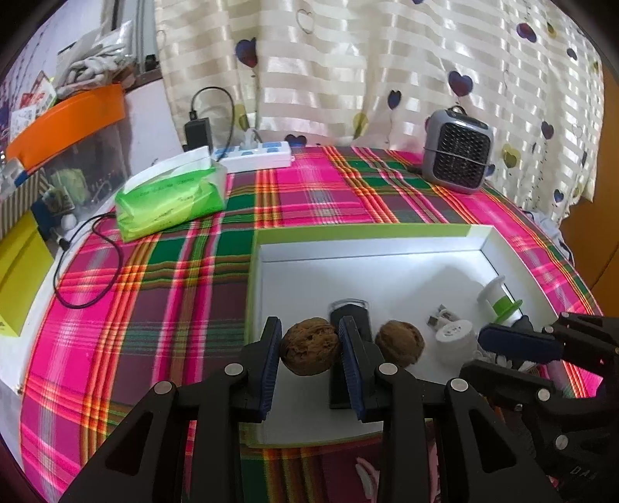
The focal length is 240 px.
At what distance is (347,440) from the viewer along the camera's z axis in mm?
96

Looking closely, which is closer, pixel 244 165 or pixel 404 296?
pixel 404 296

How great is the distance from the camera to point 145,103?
0.317 meters

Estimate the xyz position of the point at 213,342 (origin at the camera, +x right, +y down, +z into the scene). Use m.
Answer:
(-0.065, 0.054, 0.146)

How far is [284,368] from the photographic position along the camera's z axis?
135 mm

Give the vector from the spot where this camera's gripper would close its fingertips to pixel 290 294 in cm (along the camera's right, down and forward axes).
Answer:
(-1.4, -1.1, 4.6)

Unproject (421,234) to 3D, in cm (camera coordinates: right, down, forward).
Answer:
(10.0, -2.5, 19.4)

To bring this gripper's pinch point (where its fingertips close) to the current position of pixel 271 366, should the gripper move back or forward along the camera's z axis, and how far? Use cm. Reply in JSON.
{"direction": "back", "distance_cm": 4.6}

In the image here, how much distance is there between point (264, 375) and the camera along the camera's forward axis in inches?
3.02

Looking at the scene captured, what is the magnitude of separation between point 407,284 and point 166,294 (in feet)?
0.663

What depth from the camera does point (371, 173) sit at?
359mm

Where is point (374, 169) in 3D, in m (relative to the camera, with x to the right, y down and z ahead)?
(0.110, -0.156, 0.369)

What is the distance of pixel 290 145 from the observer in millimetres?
444

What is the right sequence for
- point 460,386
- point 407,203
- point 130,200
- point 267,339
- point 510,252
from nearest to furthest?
1. point 460,386
2. point 267,339
3. point 510,252
4. point 130,200
5. point 407,203

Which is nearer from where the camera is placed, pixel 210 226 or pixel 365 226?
pixel 365 226

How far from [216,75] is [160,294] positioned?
379mm

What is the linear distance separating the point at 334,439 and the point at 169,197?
27.1 centimetres

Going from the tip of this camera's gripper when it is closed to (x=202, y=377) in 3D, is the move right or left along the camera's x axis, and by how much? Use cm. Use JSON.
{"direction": "left", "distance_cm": 6.7}

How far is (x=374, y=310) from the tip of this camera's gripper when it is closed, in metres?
0.060

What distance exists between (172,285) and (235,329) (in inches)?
2.99

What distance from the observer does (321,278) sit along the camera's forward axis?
189mm

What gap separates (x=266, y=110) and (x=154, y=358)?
428 mm

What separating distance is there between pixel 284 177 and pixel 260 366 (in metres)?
0.301

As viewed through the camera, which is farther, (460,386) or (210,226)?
(210,226)

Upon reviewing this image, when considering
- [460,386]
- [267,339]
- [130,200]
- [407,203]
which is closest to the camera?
[460,386]

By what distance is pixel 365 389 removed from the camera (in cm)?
7.0

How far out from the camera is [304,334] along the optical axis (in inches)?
4.13
